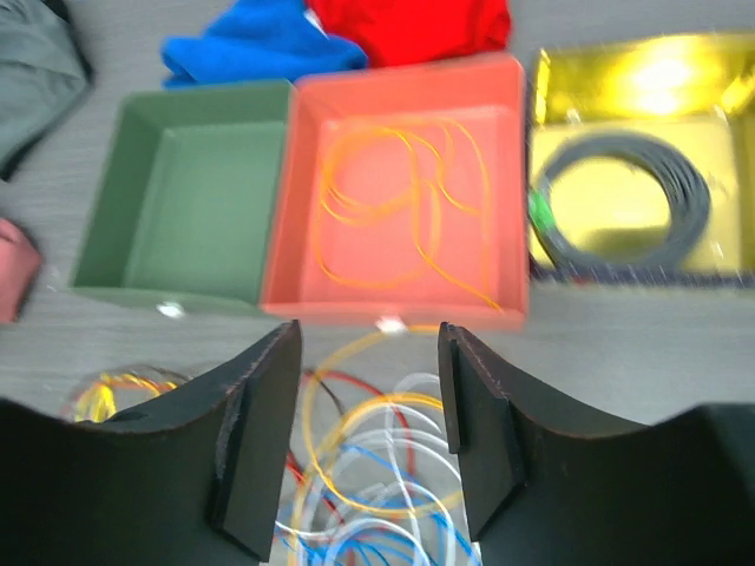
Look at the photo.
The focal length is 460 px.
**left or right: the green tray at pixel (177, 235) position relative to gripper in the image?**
Left.

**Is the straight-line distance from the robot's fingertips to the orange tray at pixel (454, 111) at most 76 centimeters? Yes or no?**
Yes.

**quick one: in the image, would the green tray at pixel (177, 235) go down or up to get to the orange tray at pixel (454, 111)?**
Up.

